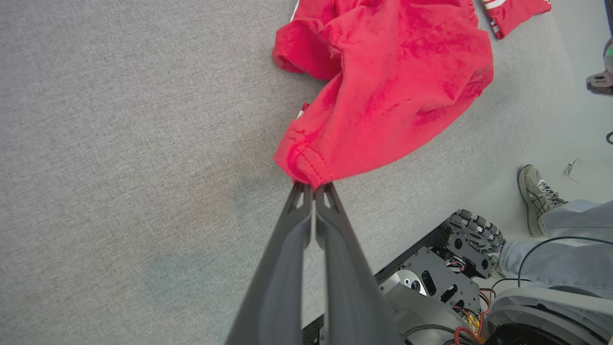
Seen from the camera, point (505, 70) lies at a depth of 35 centimeters.
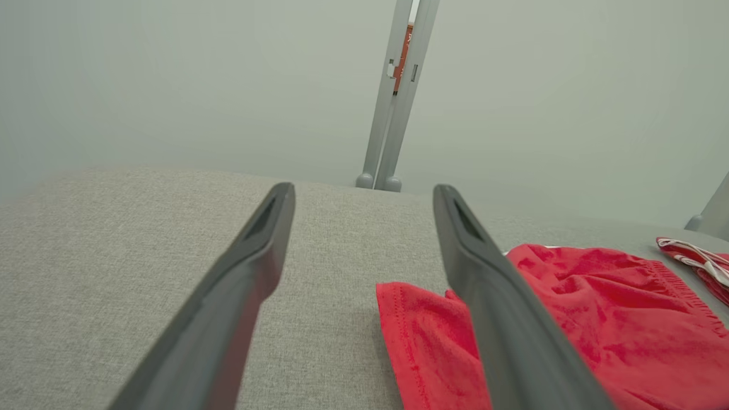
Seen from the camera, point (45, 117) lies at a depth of 64 centimeters.
